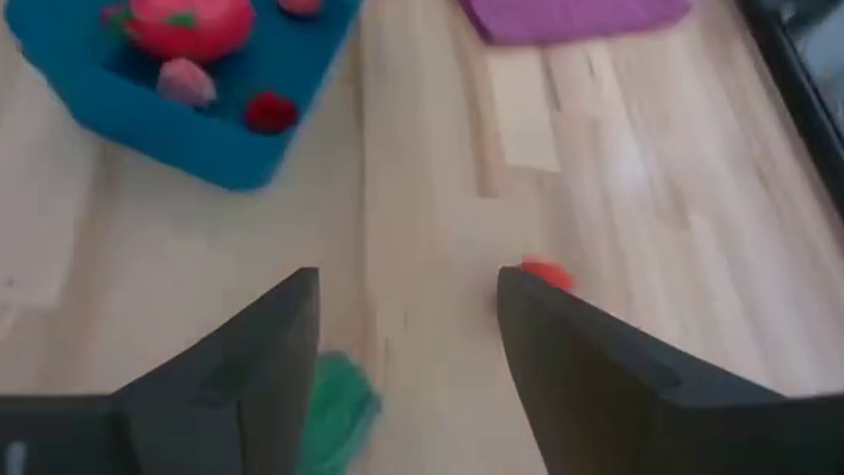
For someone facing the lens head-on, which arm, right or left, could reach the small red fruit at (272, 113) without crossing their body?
right
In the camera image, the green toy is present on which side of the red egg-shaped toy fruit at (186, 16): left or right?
right
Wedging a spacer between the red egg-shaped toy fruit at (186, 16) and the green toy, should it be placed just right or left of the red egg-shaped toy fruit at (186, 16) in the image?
right
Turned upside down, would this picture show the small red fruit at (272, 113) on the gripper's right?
yes
